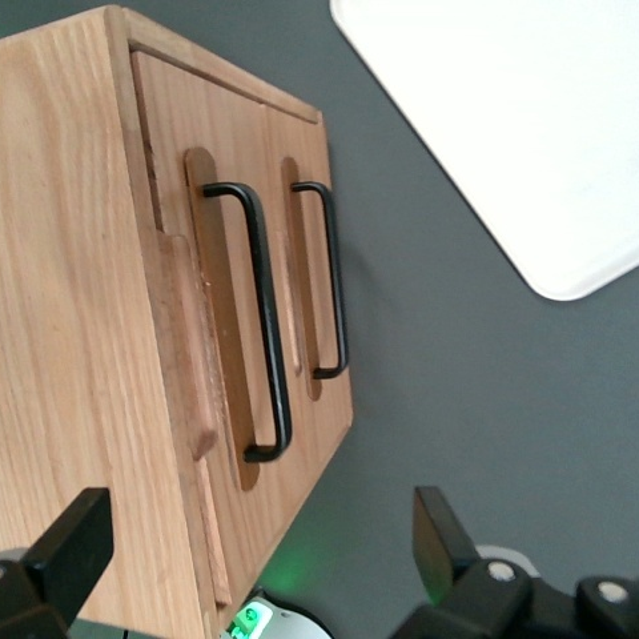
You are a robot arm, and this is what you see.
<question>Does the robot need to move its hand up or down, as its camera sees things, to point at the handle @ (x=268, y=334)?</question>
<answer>Up in the wrist-cam view.</answer>
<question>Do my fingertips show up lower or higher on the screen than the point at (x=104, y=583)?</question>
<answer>The fingertips are higher in the photo.</answer>
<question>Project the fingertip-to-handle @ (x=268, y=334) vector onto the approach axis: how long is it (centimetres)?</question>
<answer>Looks like 14.5cm.</answer>
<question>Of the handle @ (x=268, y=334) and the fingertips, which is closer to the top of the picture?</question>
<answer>The handle @ (x=268, y=334) is closer to the top edge than the fingertips.</answer>
